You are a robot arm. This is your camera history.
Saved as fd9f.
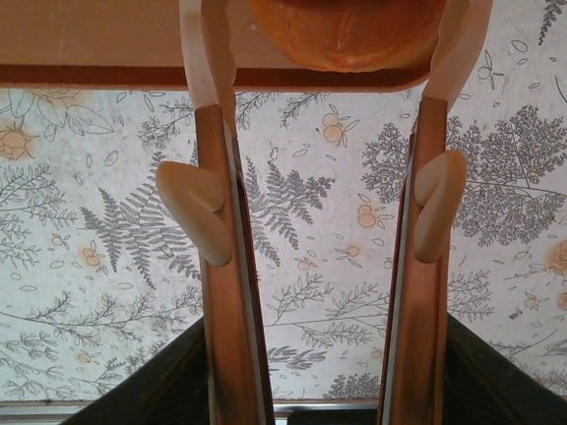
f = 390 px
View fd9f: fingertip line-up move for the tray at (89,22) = Left 113 mm and up 67 mm
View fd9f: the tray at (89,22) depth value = 185 mm
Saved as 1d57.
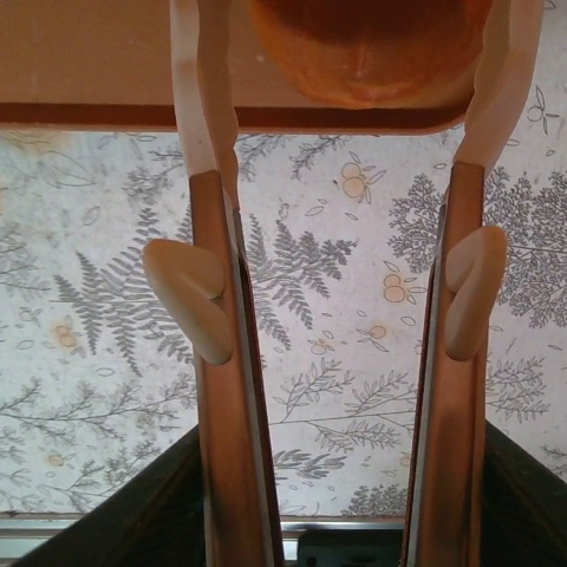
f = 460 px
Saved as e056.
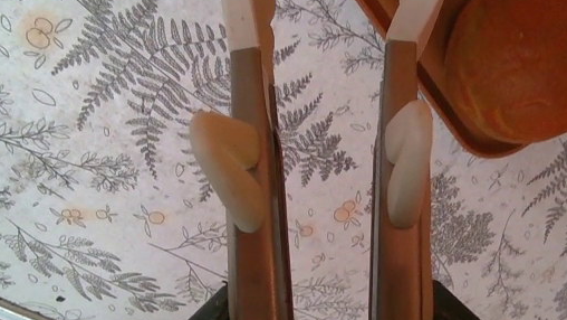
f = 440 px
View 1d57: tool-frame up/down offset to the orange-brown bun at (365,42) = Up 76 mm
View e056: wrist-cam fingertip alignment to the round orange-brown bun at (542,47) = Right 94 mm and up 30 mm
